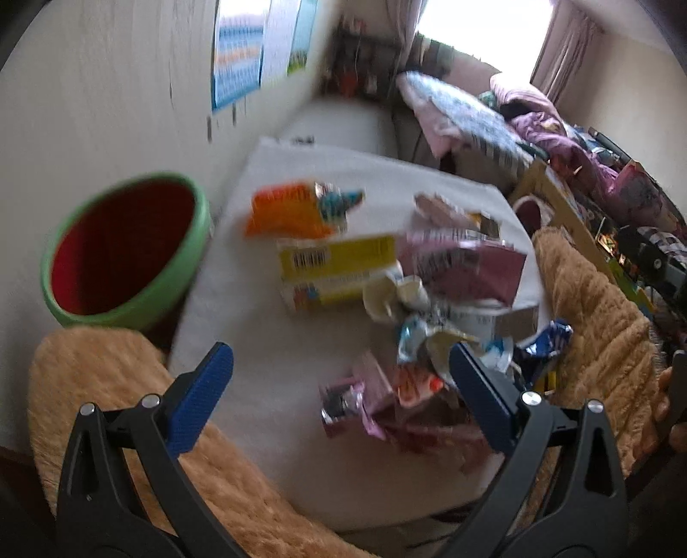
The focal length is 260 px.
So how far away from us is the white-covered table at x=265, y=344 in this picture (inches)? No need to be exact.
The z-distance from the camera to the white-covered table at x=265, y=344 is 9 inches.
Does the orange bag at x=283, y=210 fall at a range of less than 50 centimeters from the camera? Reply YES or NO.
YES.
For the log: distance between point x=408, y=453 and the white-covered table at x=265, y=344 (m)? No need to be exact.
The Euclidean distance from point x=408, y=453 to the white-covered table at x=265, y=344 measures 0.16 meters.
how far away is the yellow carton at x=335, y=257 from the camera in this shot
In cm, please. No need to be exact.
Seen from the camera, the yellow carton at x=335, y=257 lies at a depth of 24 centimeters.
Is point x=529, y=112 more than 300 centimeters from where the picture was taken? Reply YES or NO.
NO.
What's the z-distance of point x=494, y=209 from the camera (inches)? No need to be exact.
Relative to the camera, point x=494, y=209 sits at a depth of 18 inches.
